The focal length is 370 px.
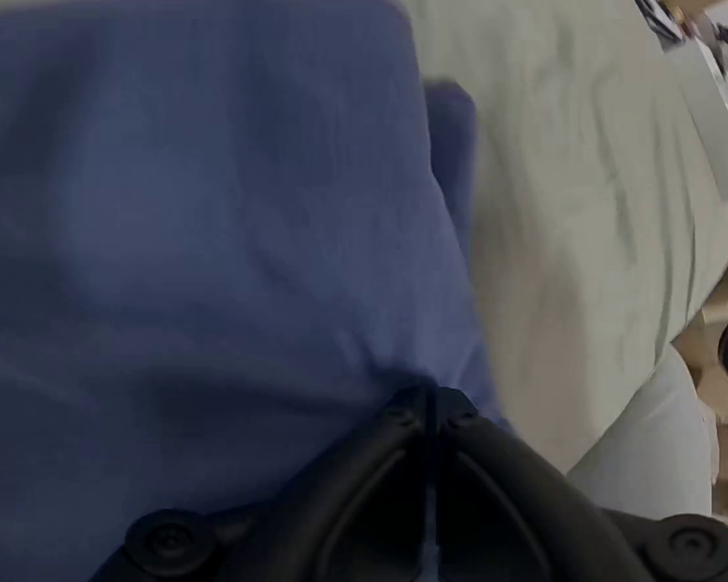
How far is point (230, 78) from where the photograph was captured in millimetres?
105

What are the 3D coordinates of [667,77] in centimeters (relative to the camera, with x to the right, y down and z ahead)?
(41.8, -29.0, 33.8)

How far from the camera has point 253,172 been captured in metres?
0.11

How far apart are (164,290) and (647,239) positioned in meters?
0.30

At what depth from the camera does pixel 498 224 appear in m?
0.16

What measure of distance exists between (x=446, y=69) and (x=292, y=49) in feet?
0.26

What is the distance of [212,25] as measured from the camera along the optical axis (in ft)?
0.34

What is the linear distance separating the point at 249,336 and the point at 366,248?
0.145 feet

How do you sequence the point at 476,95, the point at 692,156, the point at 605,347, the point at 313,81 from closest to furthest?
the point at 313,81 < the point at 476,95 < the point at 605,347 < the point at 692,156

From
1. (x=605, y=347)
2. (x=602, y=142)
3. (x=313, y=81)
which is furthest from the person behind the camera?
(x=602, y=142)

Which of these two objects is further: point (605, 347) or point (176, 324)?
point (605, 347)

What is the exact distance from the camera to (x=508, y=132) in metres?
0.17

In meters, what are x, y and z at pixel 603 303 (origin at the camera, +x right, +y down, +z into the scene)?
(0.142, 0.012, 0.193)

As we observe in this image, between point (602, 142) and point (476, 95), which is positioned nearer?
point (476, 95)

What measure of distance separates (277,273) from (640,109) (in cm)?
36.8

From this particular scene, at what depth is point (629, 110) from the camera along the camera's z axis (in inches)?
9.70

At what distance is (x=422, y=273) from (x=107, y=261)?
3.78 inches

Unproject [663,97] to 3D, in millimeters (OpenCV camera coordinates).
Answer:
(363, -231, 309)

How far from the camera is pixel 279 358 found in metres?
0.11

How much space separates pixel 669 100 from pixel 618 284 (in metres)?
0.35

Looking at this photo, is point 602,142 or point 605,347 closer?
point 605,347

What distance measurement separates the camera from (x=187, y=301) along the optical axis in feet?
0.32

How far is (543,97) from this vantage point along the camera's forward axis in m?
0.18
